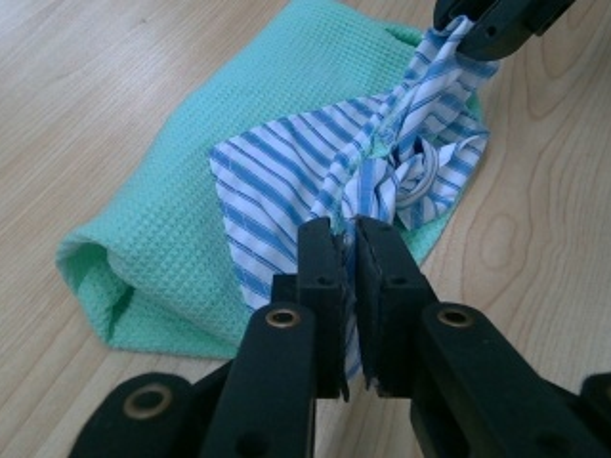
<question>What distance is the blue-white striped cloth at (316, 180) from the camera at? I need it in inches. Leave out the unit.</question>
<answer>6.1</answer>
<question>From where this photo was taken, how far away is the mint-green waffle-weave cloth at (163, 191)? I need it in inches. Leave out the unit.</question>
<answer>5.5</answer>
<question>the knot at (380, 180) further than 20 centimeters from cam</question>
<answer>No.</answer>
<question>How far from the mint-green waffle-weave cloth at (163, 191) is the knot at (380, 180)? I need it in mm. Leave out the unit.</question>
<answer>72</answer>
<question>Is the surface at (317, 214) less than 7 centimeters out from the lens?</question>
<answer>No.</answer>
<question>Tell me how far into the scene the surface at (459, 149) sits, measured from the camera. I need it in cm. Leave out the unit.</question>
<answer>16.5</answer>
